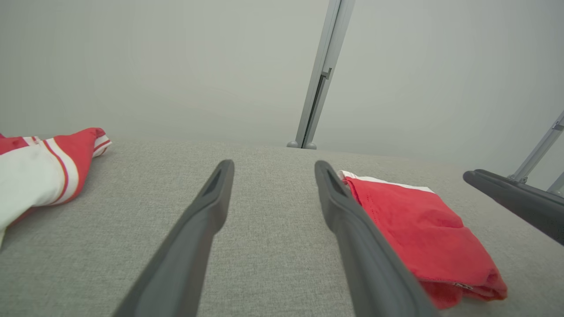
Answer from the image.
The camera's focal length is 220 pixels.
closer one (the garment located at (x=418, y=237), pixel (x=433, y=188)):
garment located at (x=418, y=237)
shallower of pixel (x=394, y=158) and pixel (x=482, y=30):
pixel (x=394, y=158)
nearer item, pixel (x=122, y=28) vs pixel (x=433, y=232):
pixel (x=433, y=232)
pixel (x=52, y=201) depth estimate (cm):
21.1
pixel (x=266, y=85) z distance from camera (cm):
65.5
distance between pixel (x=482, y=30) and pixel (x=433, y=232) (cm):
79.6
